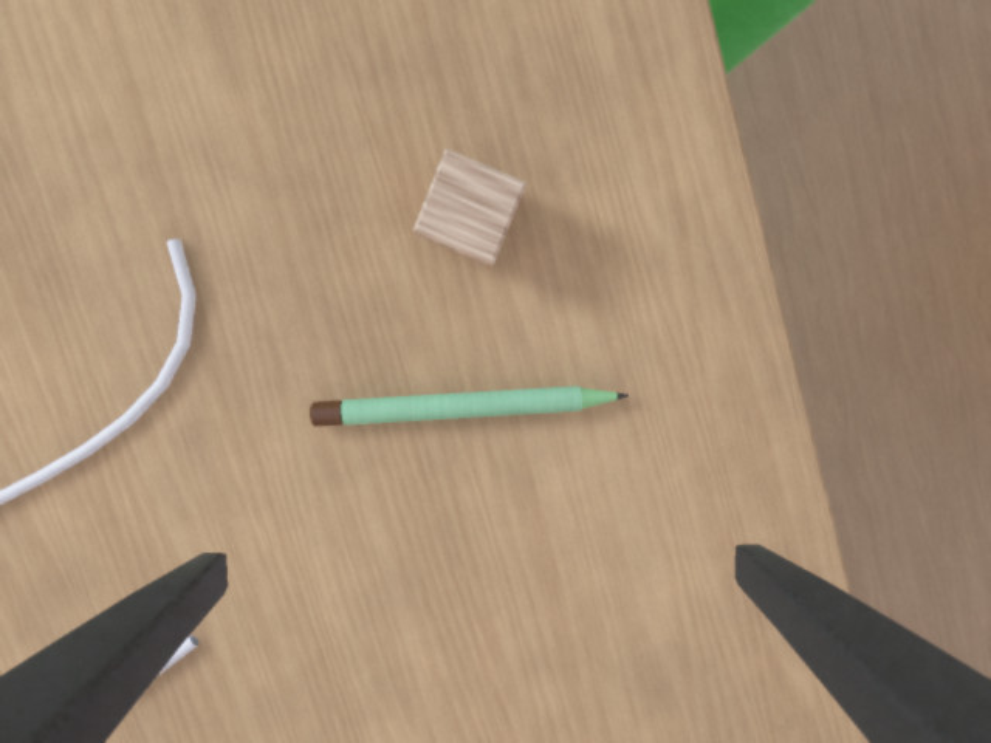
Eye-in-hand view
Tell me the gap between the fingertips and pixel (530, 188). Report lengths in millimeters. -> 189 mm.
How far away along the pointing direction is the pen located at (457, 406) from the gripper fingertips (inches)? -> 6.1 in.
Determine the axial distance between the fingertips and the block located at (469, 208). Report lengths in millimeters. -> 134 mm.
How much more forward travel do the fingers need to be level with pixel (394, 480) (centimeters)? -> 16.4 cm.
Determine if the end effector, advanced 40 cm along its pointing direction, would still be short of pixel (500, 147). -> No.
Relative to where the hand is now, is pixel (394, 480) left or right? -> Left.
